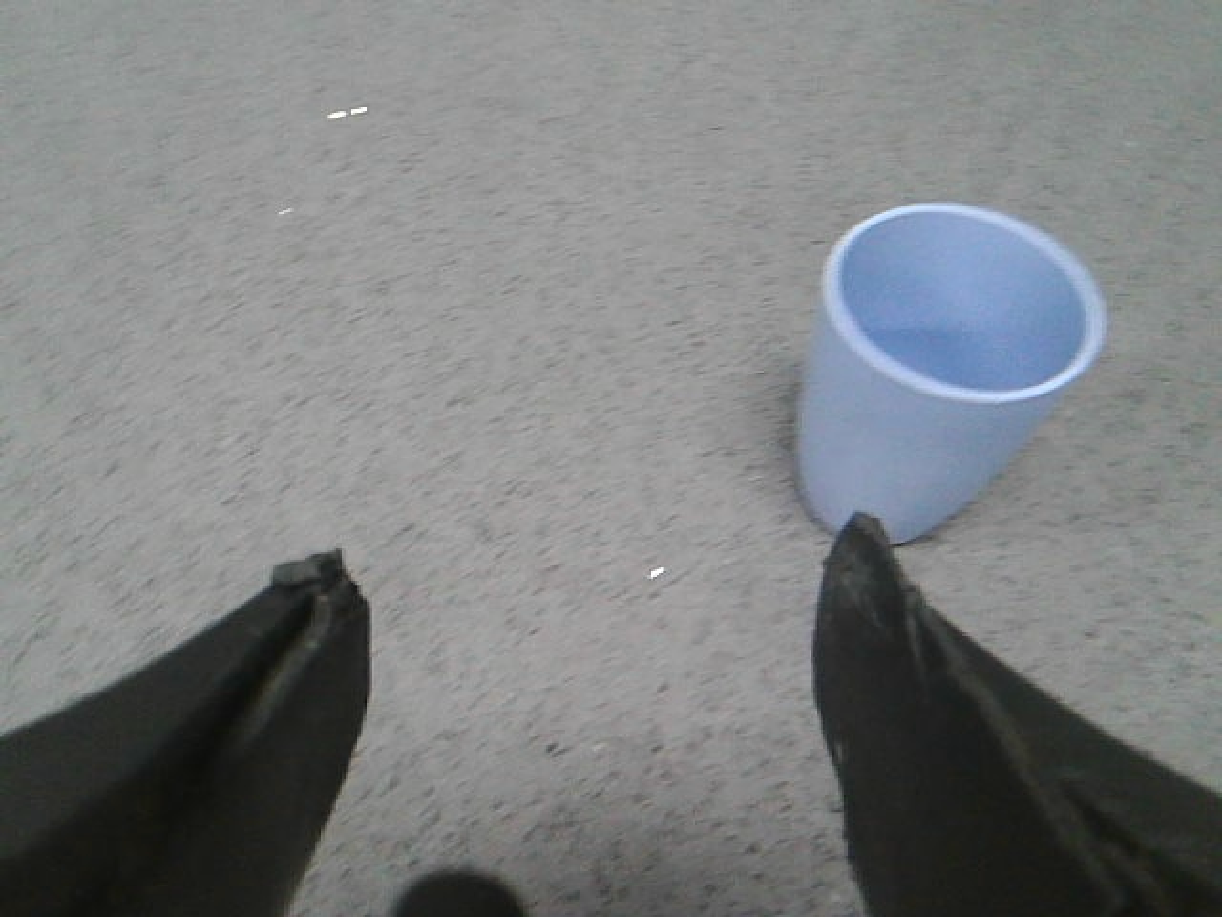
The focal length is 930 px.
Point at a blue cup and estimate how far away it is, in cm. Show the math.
Location: (961, 319)
Edges: (919, 535), (982, 208)
Span in the image = √((982 - 919)² + (535 - 208)²) = 333 px
Real span ≈ 11.1 cm
Depth = focal length · real span / span in the image = 930 · 11.1 / 333 = 31.0 cm
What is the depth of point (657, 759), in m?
0.294
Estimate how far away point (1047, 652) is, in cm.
31.8
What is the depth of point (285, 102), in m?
0.494
